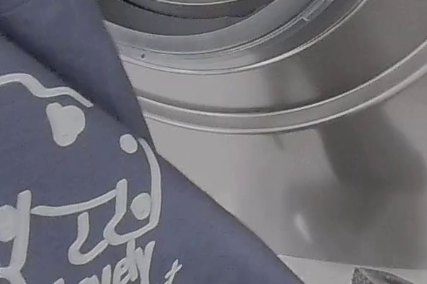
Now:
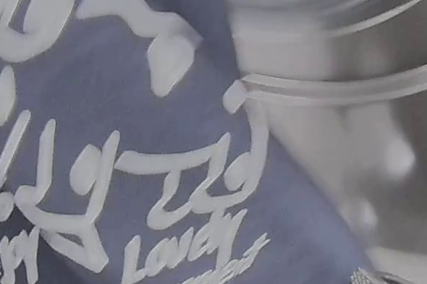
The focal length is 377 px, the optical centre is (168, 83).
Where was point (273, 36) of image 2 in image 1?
[199, 72]
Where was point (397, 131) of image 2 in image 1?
[334, 150]
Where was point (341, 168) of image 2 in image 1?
[280, 191]
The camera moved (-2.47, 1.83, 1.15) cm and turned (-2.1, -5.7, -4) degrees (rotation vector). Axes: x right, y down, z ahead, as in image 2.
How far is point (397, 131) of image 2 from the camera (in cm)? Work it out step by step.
In image 1: (334, 150)
Lens distortion: too large to triangulate
Depth ≈ 25.2 cm
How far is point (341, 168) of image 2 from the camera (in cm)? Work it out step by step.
In image 1: (280, 191)
Lens distortion: too large to triangulate
Depth ≈ 31.5 cm
